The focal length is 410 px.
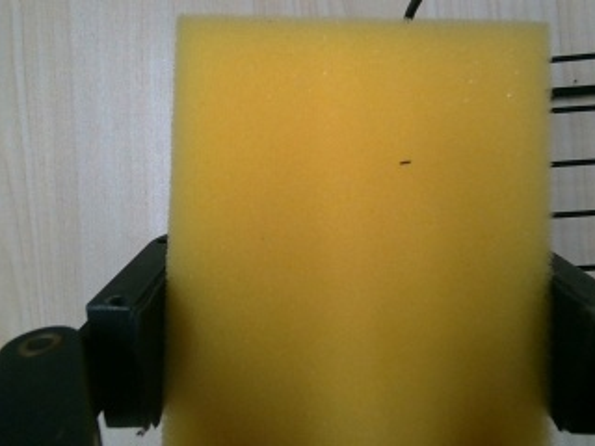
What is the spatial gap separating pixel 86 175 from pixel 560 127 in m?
0.204

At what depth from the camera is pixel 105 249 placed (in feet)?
0.570

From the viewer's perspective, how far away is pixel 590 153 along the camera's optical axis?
167 mm

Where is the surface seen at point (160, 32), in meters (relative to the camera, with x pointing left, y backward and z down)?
(0.060, -0.179, -0.085)

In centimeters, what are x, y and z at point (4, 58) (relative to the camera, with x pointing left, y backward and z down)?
(13.2, -18.1, -7.4)

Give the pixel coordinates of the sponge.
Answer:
(359, 233)

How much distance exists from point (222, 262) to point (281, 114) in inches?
0.99

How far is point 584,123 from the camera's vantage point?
0.168 meters

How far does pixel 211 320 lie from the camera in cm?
6.6

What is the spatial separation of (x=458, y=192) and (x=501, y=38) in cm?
2.4

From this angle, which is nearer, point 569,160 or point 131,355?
point 131,355

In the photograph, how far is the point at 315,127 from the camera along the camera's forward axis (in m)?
0.061

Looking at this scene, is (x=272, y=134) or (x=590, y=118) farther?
(x=590, y=118)

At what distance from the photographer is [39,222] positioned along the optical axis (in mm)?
176

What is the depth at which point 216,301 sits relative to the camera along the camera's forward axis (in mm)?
65

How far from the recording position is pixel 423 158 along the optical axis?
60mm

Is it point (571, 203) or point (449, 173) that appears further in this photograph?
point (571, 203)

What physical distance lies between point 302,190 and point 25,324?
0.554 ft
